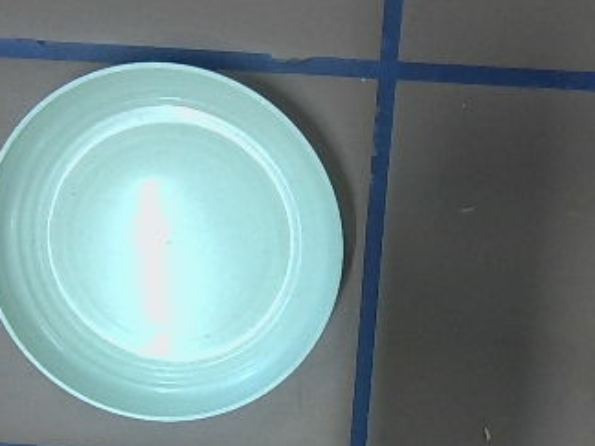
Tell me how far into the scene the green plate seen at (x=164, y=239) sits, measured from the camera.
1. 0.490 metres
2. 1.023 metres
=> 1.
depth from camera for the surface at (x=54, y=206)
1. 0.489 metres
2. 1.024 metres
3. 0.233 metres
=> 1.
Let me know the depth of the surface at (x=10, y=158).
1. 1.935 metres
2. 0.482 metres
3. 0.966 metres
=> 2.
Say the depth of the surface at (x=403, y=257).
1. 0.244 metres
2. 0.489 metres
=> 2.
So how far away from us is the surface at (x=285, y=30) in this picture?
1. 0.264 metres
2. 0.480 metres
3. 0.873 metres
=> 2.
